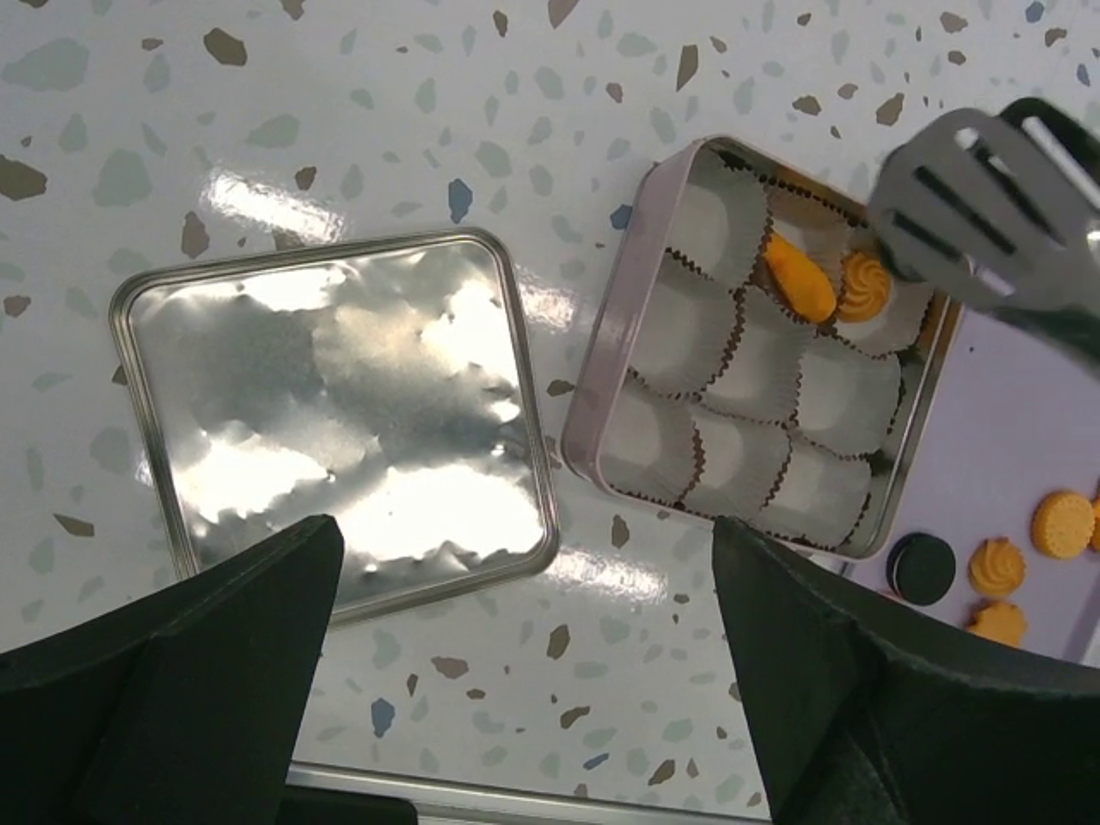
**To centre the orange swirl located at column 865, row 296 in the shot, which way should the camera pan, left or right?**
Right

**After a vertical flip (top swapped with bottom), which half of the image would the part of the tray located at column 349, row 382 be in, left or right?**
Left

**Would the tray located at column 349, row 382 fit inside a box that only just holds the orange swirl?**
No

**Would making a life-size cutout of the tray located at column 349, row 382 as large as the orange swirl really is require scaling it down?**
Yes

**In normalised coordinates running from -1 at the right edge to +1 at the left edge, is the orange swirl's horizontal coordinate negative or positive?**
Negative

